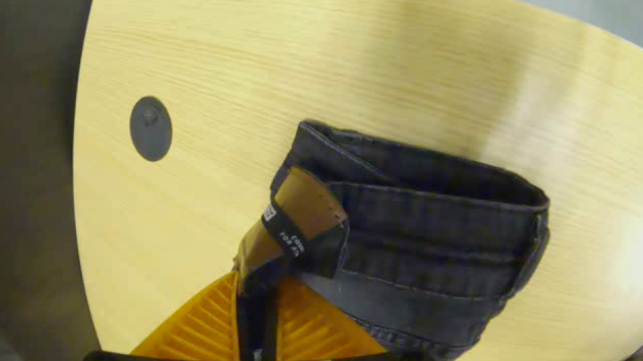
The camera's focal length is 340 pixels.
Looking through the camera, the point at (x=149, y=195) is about 28.8 cm away.
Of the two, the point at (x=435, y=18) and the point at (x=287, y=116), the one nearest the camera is the point at (x=435, y=18).
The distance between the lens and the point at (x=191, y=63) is 23.1 cm.
